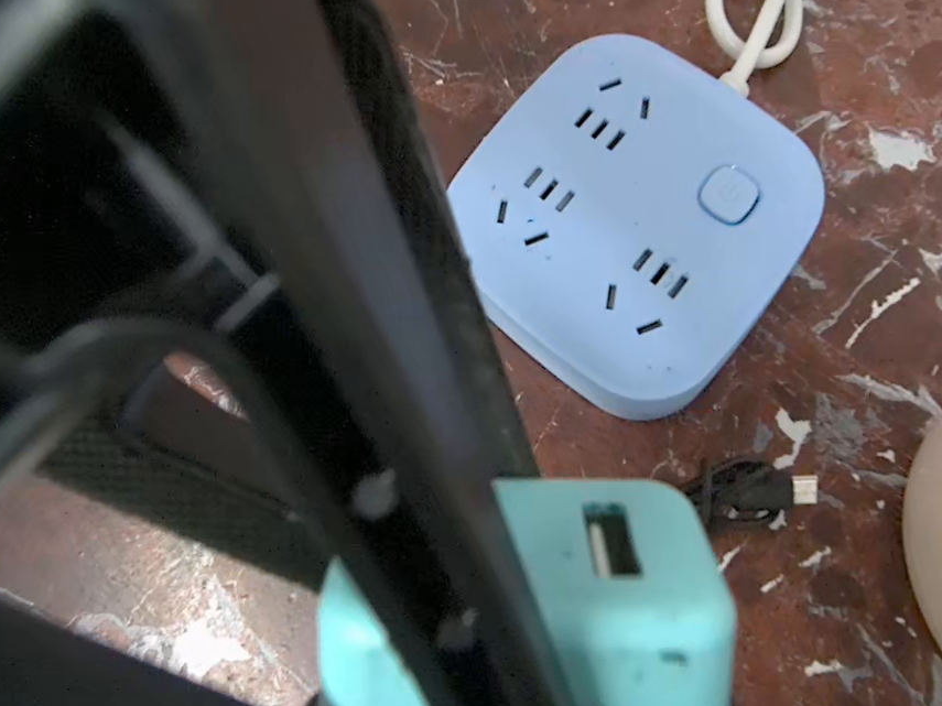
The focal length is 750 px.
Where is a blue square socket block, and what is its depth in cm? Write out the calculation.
Position in the image: (636, 202)
Edges: (528, 352), (727, 87)
Size in pixels = √((727 − 528)² + (352 − 87)²) = 331 px
Real size ≈ 10.2 cm
Depth = focal length × real size ÷ size in pixels = 750 × 10.2 ÷ 331 = 23.1 cm
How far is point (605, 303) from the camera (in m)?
0.216
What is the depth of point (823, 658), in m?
0.208
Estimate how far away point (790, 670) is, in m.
0.208
